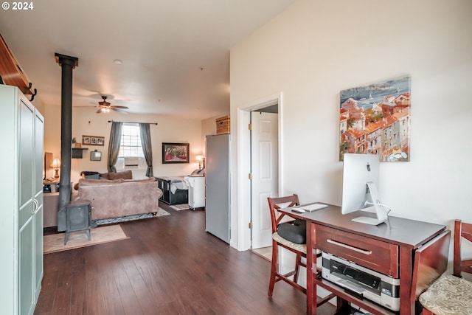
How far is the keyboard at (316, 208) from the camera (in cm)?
203.7
